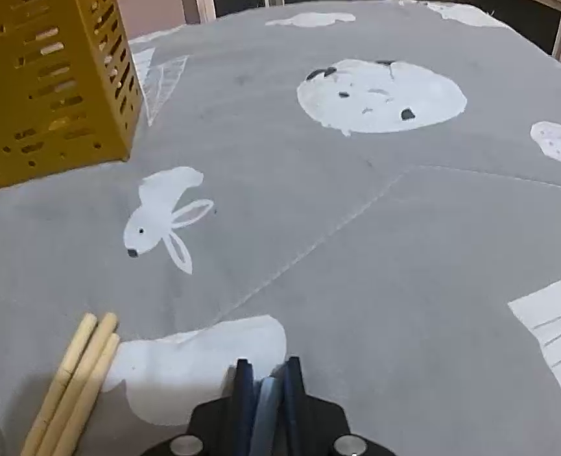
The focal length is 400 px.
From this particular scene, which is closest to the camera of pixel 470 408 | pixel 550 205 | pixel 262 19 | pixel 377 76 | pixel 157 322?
pixel 470 408

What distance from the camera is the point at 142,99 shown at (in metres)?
0.254

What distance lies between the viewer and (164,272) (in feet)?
0.514

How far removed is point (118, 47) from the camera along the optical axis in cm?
20.9

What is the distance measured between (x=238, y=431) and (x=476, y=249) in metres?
0.127

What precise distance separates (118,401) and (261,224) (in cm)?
9.2

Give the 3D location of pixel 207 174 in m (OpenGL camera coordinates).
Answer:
(-0.036, 0.027, -0.194)

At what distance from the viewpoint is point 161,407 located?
11.9 centimetres

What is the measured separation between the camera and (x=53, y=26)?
0.496 ft

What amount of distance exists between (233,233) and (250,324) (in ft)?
0.144

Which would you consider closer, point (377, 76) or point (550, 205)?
point (550, 205)

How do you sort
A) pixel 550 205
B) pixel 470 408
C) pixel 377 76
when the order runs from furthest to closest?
pixel 377 76 → pixel 550 205 → pixel 470 408

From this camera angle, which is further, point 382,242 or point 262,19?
point 262,19

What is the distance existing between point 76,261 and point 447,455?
0.167 meters

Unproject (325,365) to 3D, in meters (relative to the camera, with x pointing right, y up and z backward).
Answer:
(0.015, -0.046, -0.127)

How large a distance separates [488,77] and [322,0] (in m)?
1.201

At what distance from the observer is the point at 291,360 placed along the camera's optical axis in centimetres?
12.0

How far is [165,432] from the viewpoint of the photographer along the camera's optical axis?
0.113m

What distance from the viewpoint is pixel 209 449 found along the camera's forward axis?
70 millimetres

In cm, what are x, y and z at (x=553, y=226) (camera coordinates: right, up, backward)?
(13.4, 0.4, -16.3)

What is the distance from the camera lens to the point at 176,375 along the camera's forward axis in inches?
5.01

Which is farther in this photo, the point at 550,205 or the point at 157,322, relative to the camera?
the point at 550,205

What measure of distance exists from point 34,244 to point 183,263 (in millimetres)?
84
